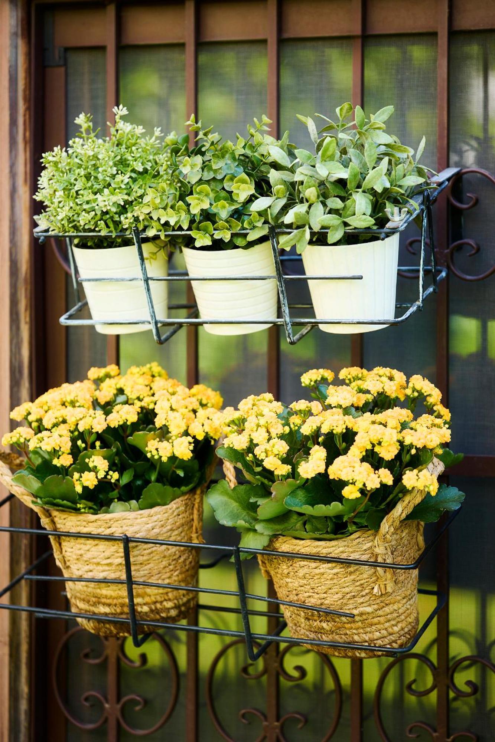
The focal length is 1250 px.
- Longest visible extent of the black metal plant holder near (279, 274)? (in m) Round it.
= 0.4
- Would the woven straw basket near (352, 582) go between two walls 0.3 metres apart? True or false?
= true
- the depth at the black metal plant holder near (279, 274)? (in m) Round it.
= 1.4
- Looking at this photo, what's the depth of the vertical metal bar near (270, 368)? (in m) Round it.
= 1.6
